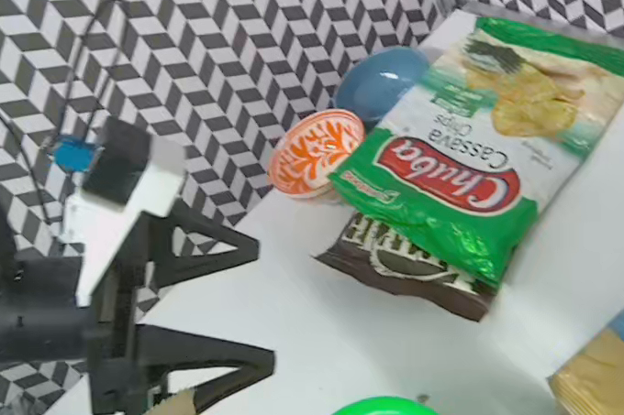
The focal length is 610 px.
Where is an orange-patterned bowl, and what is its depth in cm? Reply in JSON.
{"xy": [325, 136], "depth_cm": 66.9}
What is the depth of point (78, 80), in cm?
62.8
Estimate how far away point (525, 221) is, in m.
0.522
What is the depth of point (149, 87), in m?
0.671
